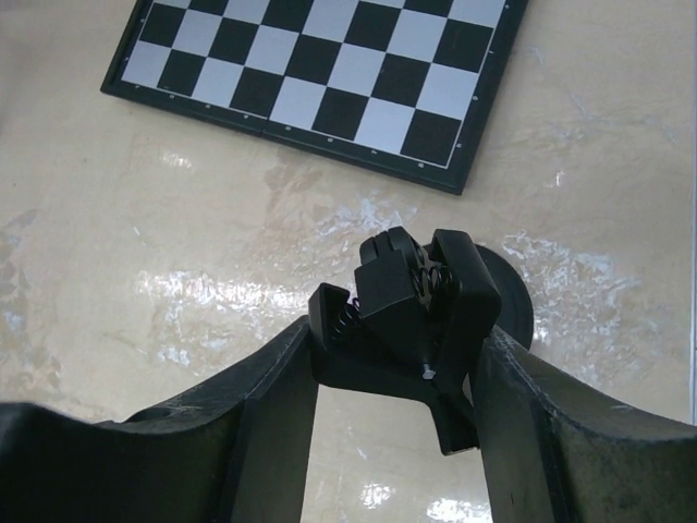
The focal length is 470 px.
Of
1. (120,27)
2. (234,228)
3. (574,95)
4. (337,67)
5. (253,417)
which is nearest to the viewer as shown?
(253,417)

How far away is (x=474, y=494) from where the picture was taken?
30.6 centimetres

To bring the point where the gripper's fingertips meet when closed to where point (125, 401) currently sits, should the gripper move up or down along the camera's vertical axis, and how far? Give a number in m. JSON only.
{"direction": "down", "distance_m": 0.084}

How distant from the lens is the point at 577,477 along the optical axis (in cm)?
5.9

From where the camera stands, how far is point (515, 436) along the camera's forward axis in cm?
8.9

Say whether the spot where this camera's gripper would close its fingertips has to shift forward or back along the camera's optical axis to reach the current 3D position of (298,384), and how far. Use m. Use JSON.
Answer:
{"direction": "back", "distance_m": 0.034}

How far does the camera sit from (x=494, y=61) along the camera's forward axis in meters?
0.323

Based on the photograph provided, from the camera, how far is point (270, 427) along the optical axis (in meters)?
0.089

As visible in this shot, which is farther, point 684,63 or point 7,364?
point 7,364

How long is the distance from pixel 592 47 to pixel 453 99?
10.9 cm

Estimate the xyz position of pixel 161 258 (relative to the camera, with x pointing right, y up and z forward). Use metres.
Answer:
(-0.151, 0.002, 0.404)

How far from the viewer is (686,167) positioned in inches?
11.57

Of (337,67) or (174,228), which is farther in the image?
(174,228)

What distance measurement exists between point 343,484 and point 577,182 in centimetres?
26.8

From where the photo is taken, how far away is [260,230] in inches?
14.98

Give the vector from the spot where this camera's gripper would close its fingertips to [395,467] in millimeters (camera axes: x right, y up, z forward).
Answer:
(19, -115, 177)

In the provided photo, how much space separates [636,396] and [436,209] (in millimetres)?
183

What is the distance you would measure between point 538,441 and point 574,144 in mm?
296

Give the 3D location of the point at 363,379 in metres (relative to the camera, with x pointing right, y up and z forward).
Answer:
(0.004, -0.034, 0.135)

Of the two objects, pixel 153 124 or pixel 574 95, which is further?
pixel 153 124

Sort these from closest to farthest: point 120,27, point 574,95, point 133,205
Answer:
point 574,95 → point 133,205 → point 120,27

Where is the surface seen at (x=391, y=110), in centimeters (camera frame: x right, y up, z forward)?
(3.2, 10.8, 34.0)

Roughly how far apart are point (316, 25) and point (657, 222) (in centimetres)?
28.7

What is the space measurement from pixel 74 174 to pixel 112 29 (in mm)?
137

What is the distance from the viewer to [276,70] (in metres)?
0.373

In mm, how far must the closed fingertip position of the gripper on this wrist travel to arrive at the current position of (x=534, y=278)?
202

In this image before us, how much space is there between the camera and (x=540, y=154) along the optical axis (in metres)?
0.324
